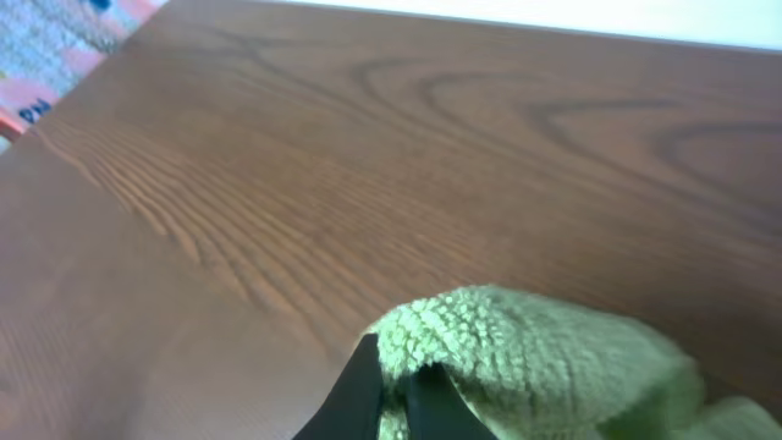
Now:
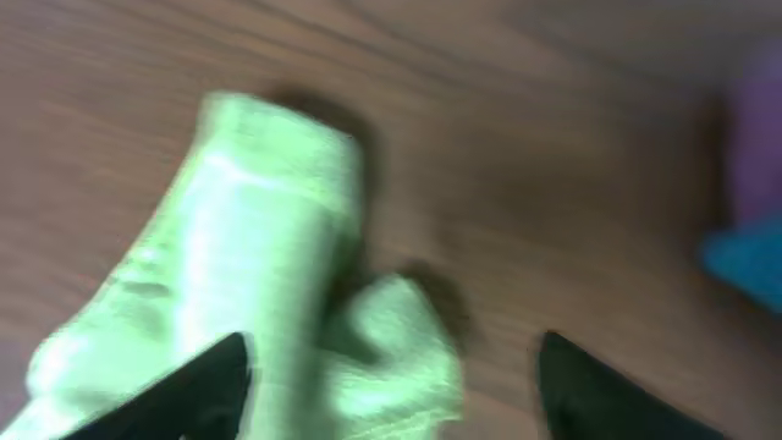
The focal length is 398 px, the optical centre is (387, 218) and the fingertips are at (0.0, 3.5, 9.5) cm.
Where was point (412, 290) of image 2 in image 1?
[759, 409]
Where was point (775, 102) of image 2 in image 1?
out of view
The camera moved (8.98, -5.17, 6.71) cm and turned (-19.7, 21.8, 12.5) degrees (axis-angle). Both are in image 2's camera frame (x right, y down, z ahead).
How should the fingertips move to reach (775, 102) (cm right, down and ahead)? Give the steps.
Same point in image 1: out of view, so can't triangulate
Depth by eye ≈ 17.1 cm
Right of the camera ≈ 16.8 cm
Down from the camera ≈ -5.1 cm
Offset = (right, down, depth) - fingertips = (16.8, -5.1, 17.1) - (0.0, 3.5, 9.5) = (16.8, -8.6, 7.6) cm
Between the fingers? no
